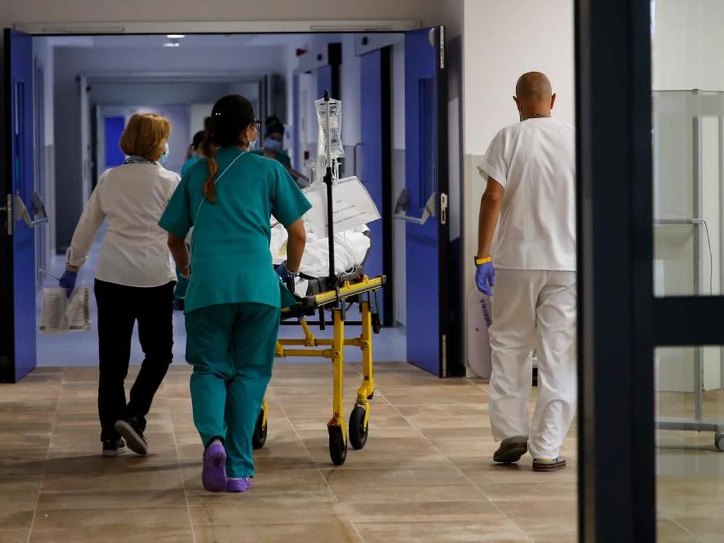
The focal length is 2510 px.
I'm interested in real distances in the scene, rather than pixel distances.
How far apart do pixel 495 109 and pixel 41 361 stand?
3.64 m

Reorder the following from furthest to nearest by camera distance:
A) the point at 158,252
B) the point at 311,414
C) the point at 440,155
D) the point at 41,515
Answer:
the point at 440,155 > the point at 311,414 > the point at 158,252 > the point at 41,515

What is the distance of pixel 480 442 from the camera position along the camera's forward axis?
412 inches

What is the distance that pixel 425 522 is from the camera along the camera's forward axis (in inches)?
314

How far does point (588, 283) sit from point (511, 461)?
5417 millimetres

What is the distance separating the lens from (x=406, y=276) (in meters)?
15.2

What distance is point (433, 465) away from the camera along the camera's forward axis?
964cm

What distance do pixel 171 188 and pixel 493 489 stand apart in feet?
6.15

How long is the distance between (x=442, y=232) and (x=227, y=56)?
2202 centimetres

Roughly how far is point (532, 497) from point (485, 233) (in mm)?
1362

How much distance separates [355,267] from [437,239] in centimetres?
414

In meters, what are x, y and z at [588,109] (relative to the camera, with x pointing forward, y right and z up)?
(4.20, 0.38, 0.27)

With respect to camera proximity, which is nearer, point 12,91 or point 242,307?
point 242,307

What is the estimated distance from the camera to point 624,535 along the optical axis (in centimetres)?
429

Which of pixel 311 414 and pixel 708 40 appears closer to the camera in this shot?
pixel 708 40

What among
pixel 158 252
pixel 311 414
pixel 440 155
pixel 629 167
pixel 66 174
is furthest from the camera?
pixel 66 174

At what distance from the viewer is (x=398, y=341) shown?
17597mm

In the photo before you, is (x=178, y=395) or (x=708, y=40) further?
(x=178, y=395)

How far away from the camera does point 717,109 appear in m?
4.72

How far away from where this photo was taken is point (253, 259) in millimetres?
8553

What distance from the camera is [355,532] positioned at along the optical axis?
774 cm

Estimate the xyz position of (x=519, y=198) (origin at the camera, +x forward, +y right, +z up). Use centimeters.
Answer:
(933, 58, 27)

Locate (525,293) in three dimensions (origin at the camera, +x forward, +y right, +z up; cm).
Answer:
(933, 61, -8)
